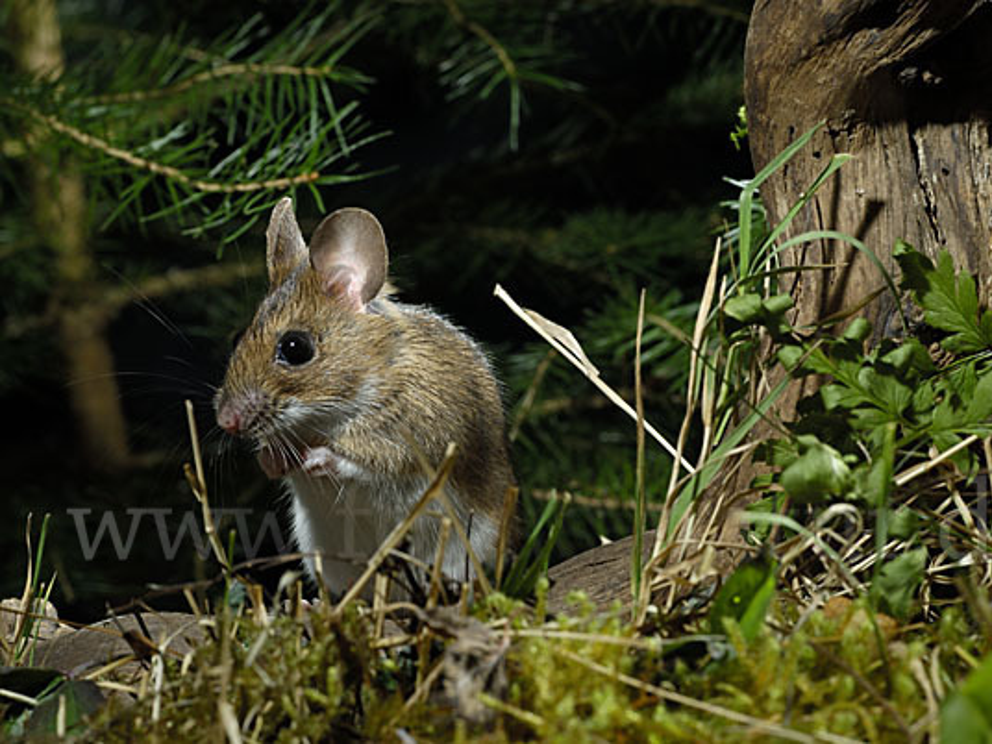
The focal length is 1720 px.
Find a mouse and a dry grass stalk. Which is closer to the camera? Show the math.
Mouse: pixel (363, 406), depth ≈ 37.9 cm
Dry grass stalk: pixel (580, 361), depth ≈ 32.3 cm
Depths: 32.3 < 37.9
Answer: dry grass stalk
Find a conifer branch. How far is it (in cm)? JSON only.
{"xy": [156, 165], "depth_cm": 38.6}
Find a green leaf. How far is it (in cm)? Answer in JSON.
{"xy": [946, 298], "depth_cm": 29.6}
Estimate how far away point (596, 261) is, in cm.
51.7
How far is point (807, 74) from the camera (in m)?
0.31
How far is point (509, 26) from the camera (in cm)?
49.8
